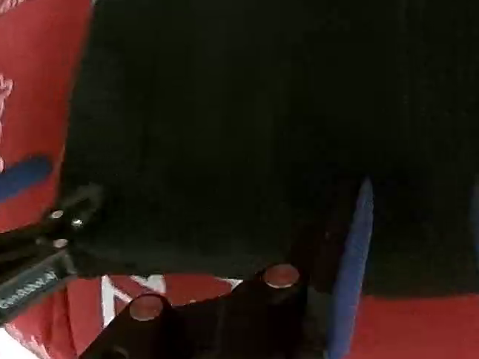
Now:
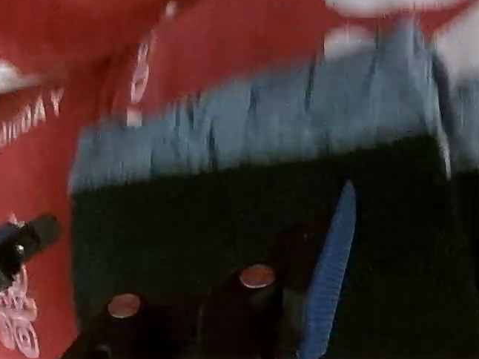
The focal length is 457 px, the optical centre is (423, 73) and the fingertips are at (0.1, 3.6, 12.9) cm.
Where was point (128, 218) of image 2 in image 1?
[163, 14]
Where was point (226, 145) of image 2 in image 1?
out of view
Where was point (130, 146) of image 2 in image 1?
out of view
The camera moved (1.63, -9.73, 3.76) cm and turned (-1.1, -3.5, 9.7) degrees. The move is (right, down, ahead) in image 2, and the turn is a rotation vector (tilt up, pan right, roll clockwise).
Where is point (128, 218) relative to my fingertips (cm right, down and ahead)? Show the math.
In image 1: (163, 14)
Lens distortion: too large to triangulate
Estimated depth ≈ 19.9 cm
Right of the camera ≈ -15.9 cm
Down from the camera ≈ 7.8 cm
From the fingertips = (right, down, depth) - fingertips = (-15.9, 7.8, 19.9) - (0.1, 3.6, 12.9) = (-16.0, 4.2, 7.0) cm
Would closing now pinch that exact spot? no
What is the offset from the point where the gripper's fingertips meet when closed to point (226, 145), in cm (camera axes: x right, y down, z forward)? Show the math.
In image 1: out of view, so can't triangulate
Estimated depth ≈ 18.9 cm
Right of the camera ≈ -8.8 cm
Down from the camera ≈ 3.2 cm
From the fingertips = (right, down, depth) - fingertips = (-8.8, 3.2, 18.9) - (0.1, 3.6, 12.9) = (-8.9, -0.4, 6.0) cm
Would closing now pinch that exact spot? no
